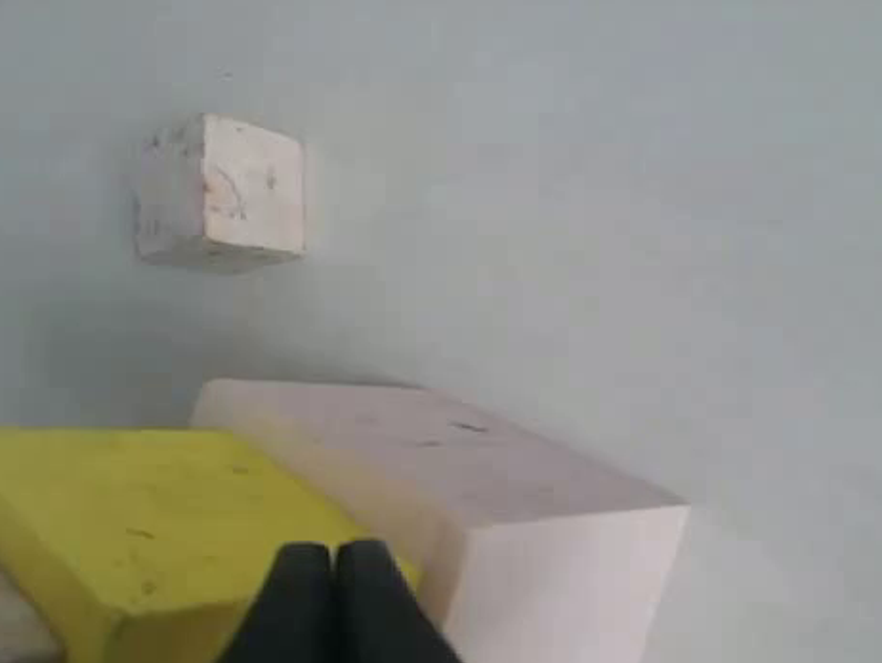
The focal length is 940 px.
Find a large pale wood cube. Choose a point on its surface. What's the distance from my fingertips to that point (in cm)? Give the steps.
Where the fingertips would meet: pixel (332, 615), depth ~ 12.0 cm
Large pale wood cube: pixel (220, 178), depth ~ 28.6 cm
Ahead = object depth - fingertip depth = 28.6 - 12.0 = 16.6 cm
Right of the fingertips ~ -3.2 cm
Down from the fingertips ~ -8.6 cm
Straight-line distance = sqrt(ahead**2 + right**2 + down**2) = sqrt(16.6**2 + (-3.2)**2 + (-8.6)**2) = 19.0 cm
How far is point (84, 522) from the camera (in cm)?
14.1
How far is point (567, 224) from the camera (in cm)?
23.6
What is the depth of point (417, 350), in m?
0.270
